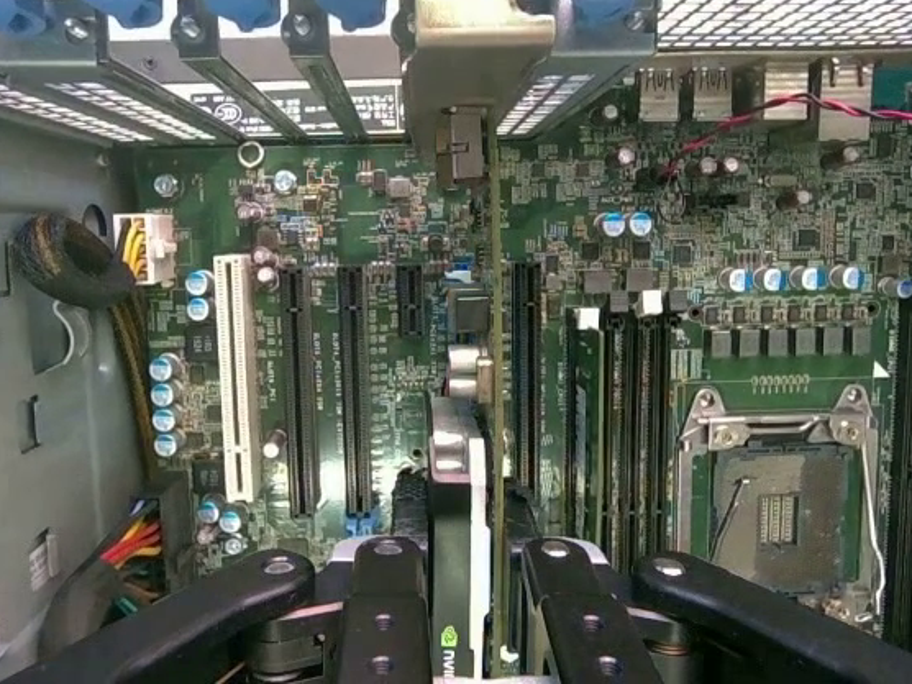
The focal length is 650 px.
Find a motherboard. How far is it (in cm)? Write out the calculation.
Position in the image: (702, 299)
Edge pixels: (150, 307), (897, 371)
Size in the image = sqrt((897 - 150)^2 + (371 - 307)^2) = 750 px
True size ≈ 27.5 cm
Depth = focal length * true size / size in the image = 650 * 27.5 / 750 = 23.8 cm
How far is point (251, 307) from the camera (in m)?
0.226
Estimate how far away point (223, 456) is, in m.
0.234
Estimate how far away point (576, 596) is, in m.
0.088
